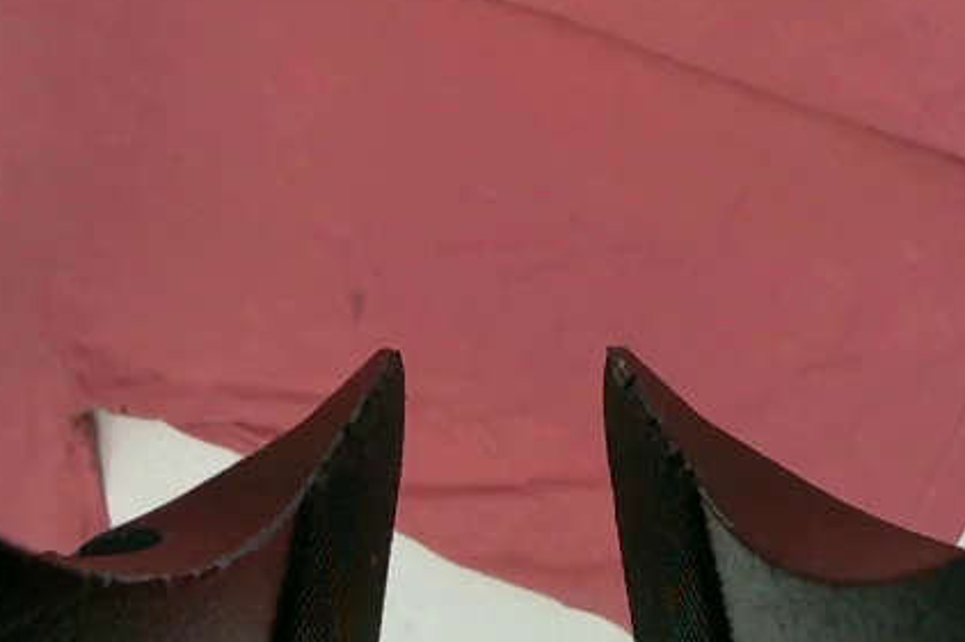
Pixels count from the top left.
1. How far away along the pointing direction is the red cloth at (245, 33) from the gripper fingertips? A rough figure will do. Spell it out.
Two hundred forty-nine millimetres
2. lateral offset of the red cloth from the gripper fingers? A rough figure will do. Spell it out.
One hundred twenty-one millimetres to the left
